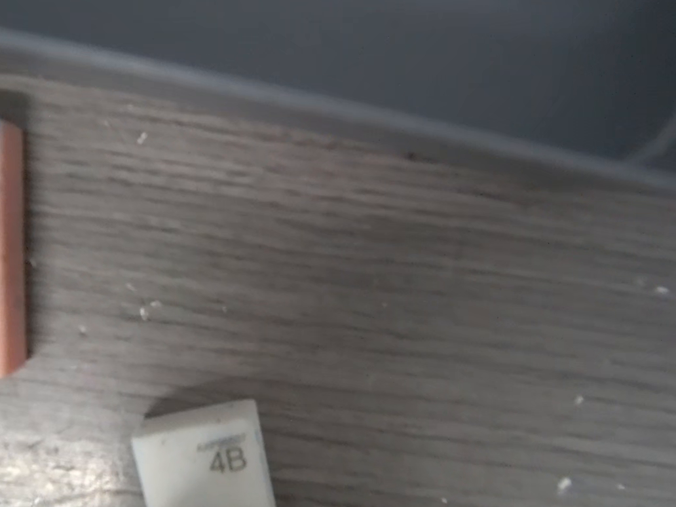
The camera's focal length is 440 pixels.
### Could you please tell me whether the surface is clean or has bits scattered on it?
The surface has small pale bits scattered on it.

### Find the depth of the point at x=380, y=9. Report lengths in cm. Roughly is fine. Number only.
9

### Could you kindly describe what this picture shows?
The picture shows a white block, probably an eraser, printed with "4B" on a grey-brown wood-grain surface, with part of an orange-pink block at the left and a large dark grey object with a raised edge across the top.

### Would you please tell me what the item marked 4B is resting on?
It is resting on a grey-brown surface with a wood-grain pattern.

